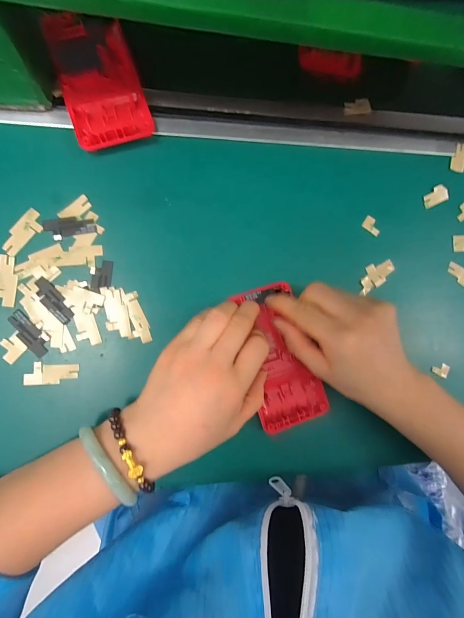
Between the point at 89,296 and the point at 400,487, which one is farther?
the point at 400,487

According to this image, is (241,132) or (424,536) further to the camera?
(241,132)

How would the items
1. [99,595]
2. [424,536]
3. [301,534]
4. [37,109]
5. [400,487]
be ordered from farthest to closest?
[400,487]
[37,109]
[424,536]
[99,595]
[301,534]

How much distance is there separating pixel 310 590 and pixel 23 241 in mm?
304

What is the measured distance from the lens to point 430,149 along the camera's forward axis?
0.306m

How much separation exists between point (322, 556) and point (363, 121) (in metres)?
0.354

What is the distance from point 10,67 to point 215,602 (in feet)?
1.216

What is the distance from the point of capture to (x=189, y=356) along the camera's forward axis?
0.218 meters

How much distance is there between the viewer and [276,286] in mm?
275

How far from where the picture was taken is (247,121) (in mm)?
284

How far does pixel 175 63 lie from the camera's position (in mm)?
398

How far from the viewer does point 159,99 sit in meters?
0.267

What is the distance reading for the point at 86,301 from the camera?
0.254 m

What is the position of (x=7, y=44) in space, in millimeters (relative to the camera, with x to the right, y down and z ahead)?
(-141, -167, 194)

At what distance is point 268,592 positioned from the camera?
15.5 cm

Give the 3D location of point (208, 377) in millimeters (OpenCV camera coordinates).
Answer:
(-16, 47, 213)

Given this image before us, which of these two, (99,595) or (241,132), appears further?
(241,132)

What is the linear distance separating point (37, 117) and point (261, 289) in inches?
9.35

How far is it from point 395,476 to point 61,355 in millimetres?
370

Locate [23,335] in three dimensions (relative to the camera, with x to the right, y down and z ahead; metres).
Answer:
(-0.166, 0.021, 0.245)

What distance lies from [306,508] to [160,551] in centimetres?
12.3

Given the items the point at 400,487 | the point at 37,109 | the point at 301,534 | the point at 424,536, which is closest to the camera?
the point at 301,534

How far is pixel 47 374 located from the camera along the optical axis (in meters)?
0.247
